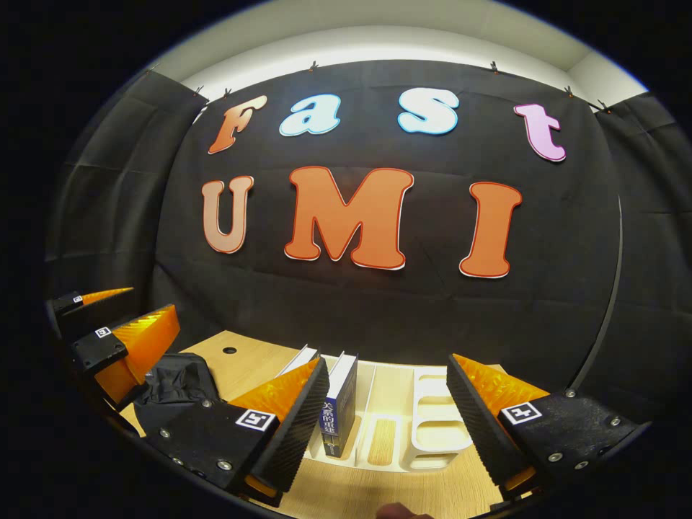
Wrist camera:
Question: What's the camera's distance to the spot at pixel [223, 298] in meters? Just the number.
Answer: 0.823

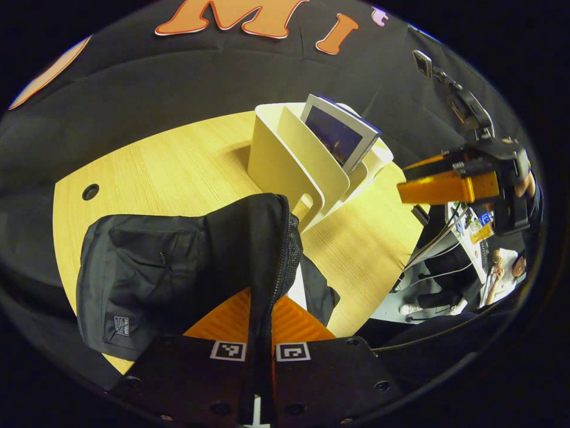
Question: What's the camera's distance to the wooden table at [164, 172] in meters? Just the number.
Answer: 0.373

